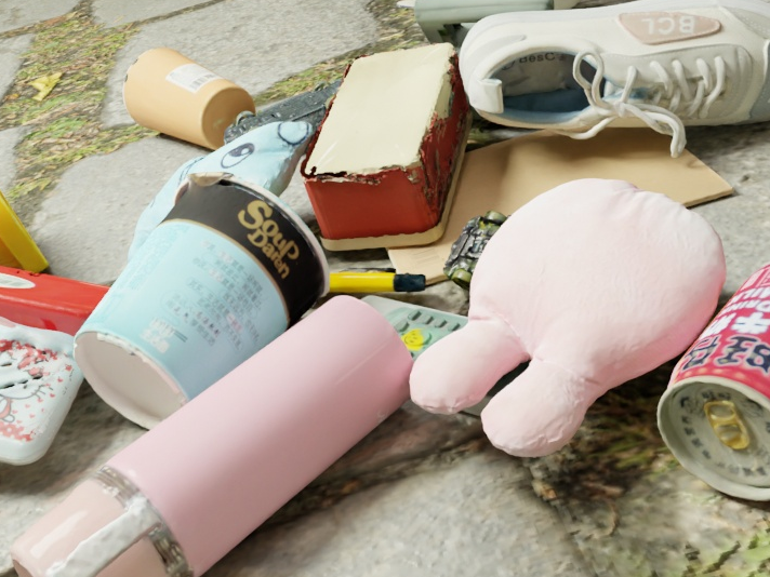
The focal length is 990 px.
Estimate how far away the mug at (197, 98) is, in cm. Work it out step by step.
Edge pixels: (128, 68), (231, 125)
Physical span ≈ 10.6 cm
Span in the image = √((231 − 128)² + (125 − 68)²) = 118 px
Distance = focal length × physical span ÷ span in the image = 990 × 10.6 ÷ 118 = 88.9 cm
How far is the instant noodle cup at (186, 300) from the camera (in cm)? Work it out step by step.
Edge pixels: (96, 394), (286, 206)
Physical span ≈ 14.9 cm
Span in the image = √((286 − 96)² + (394 − 206)²) = 267 px
Distance = focal length × physical span ÷ span in the image = 990 × 14.9 ÷ 267 = 55.2 cm
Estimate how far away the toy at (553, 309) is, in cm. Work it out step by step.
Edge pixels: (653, 191), (495, 446)
Physical span ≈ 14.2 cm
Span in the image = √((653 − 495)² + (446 − 191)²) = 300 px
Distance = focal length × physical span ÷ span in the image = 990 × 14.2 ÷ 300 = 46.9 cm
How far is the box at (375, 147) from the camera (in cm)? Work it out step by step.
Edge pixels: (385, 52), (385, 248)
Physical span ≈ 13.4 cm
Span in the image = 248 − 52 = 196 px
Distance = focal length × physical span ÷ span in the image = 990 × 13.4 ÷ 196 = 67.7 cm
